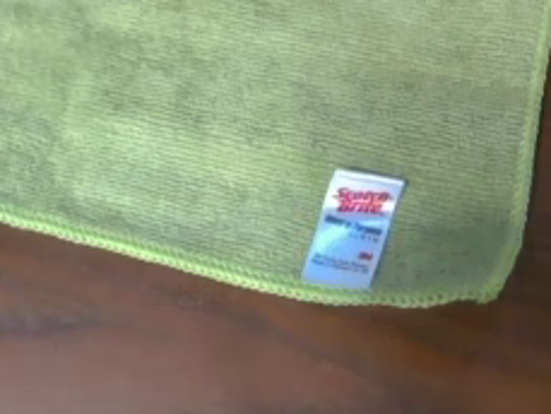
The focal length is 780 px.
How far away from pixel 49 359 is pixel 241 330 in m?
0.060

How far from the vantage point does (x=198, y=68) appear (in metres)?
0.253

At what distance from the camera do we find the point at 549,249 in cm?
23.5

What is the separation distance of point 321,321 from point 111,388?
0.067 metres

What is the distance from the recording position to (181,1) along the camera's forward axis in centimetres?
26.0

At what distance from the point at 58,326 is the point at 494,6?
170mm

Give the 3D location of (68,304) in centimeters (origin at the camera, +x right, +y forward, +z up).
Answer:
(-6.5, 24.3, -3.1)

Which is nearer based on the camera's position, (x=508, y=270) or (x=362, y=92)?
(x=508, y=270)

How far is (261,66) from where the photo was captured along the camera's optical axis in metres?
0.251

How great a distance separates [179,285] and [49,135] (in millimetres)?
65

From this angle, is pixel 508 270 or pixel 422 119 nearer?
pixel 508 270

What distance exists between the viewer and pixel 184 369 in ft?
0.773

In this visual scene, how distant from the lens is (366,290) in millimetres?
224

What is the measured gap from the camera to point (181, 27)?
10.13 inches

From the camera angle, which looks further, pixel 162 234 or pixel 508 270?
pixel 162 234

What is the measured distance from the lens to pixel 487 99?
0.794ft

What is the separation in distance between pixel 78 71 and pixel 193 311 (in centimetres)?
8.9

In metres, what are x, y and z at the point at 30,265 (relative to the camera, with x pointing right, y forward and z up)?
(-0.079, 0.247, -0.019)

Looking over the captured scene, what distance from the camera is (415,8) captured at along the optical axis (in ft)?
0.825

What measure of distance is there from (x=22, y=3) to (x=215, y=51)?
2.80 inches

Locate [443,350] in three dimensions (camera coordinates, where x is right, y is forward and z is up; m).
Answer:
(0.049, 0.231, -0.042)
